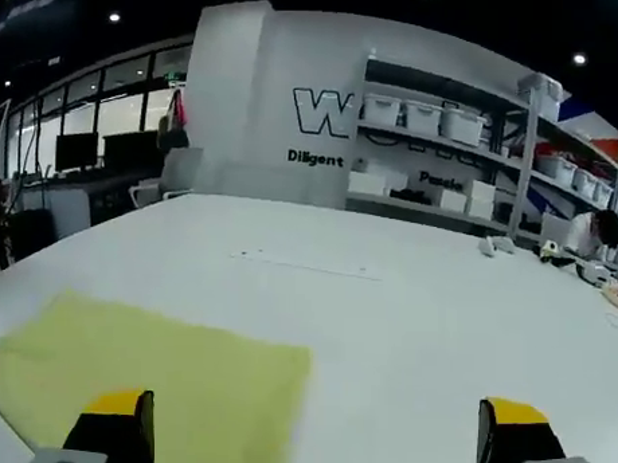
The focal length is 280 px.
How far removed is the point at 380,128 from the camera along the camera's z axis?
200.2 cm

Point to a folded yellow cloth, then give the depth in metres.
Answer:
[153,384], 0.196 metres

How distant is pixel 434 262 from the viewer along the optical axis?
629mm

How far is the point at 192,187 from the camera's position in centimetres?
211.0

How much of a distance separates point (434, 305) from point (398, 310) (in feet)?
0.26

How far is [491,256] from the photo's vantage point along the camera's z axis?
2.524 feet

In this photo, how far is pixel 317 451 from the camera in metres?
0.16

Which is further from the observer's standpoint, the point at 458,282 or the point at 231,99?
the point at 231,99

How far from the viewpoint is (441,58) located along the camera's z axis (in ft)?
7.56

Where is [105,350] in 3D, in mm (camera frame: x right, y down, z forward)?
(-214, 116, 219)

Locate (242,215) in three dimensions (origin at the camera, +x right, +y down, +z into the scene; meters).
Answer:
(-0.198, -0.051, 0.832)

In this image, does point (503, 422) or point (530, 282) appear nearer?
point (503, 422)

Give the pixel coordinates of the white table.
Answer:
(442, 338)

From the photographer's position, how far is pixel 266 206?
100.8cm

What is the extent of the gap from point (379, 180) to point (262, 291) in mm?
1914

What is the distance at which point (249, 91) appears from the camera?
7.781 feet

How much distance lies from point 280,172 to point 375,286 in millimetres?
885

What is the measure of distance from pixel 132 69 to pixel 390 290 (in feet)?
14.34

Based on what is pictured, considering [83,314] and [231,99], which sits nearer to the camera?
[83,314]
